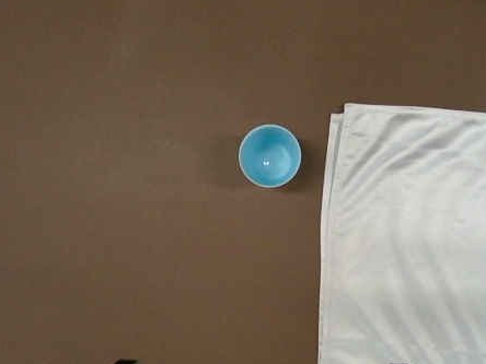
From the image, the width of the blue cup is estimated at 8.2 centimeters.
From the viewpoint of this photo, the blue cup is 59.5 centimeters away.
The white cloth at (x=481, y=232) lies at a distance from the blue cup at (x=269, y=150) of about 32.5 centimeters.
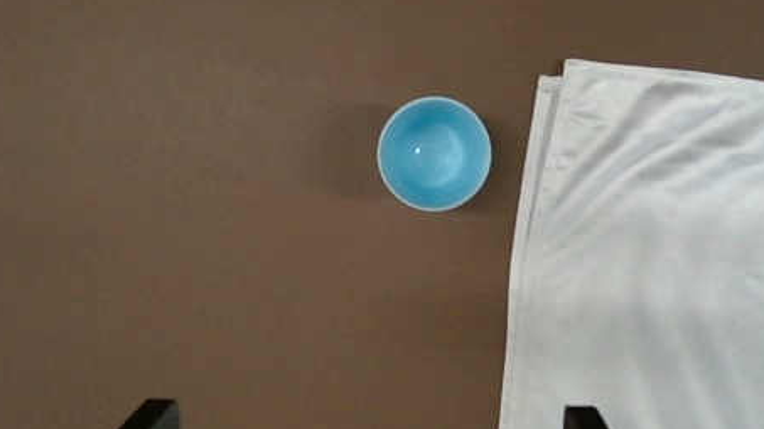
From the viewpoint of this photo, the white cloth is 52.6 centimeters away.
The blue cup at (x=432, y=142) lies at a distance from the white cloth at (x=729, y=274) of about 26.2 centimeters.
